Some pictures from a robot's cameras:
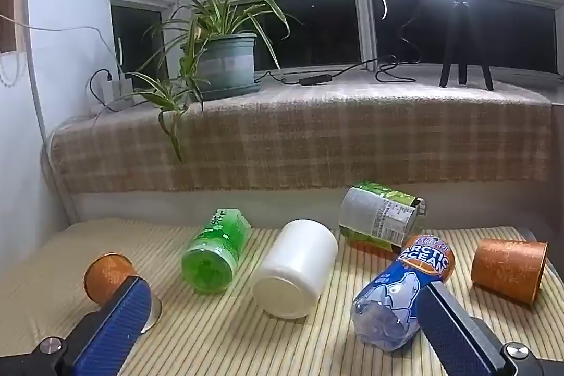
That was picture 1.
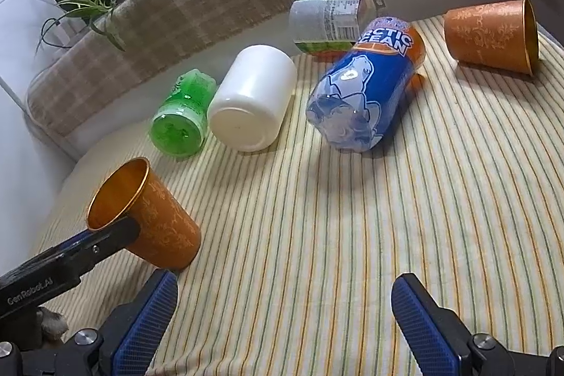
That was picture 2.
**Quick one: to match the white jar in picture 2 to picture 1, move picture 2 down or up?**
down

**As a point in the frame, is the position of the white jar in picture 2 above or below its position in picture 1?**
above

